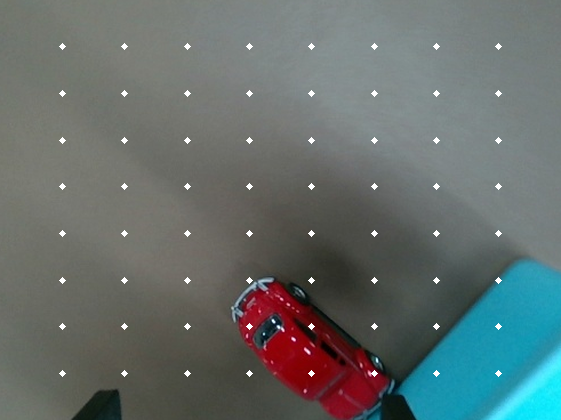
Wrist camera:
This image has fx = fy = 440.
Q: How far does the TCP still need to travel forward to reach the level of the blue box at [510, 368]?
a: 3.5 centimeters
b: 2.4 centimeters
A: a
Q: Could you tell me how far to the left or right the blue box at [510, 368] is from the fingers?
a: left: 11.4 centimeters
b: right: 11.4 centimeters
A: b
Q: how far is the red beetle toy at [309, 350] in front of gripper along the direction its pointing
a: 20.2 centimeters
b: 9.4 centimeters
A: b
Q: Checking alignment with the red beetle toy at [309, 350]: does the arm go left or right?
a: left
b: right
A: b
